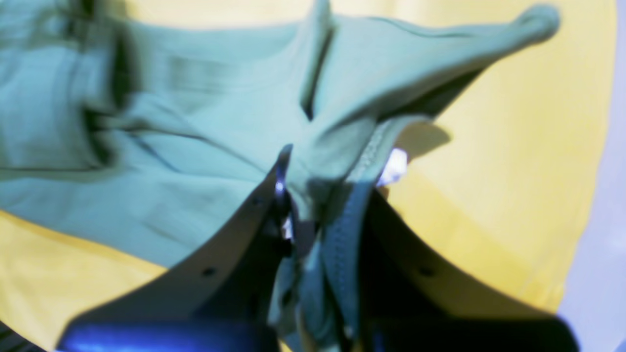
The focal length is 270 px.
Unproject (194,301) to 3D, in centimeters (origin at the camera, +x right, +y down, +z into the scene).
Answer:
(-2.1, 2.2, 4.7)

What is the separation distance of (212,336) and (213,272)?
23 mm

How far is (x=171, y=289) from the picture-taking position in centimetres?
5.1

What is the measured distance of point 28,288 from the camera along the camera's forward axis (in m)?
0.207

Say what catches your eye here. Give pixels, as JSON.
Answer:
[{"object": "small white tag", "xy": [393, 166]}, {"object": "T-shirt", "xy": [195, 146]}]

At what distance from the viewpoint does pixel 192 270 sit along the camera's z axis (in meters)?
0.057

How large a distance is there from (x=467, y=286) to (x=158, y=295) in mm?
61

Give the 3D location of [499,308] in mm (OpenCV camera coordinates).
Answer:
(34, 24, 49)

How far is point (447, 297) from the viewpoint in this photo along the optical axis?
0.051 meters

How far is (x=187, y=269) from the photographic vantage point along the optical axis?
0.188 feet

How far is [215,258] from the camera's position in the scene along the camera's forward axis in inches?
2.38

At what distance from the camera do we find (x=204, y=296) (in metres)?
0.049

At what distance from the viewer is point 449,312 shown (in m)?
0.048
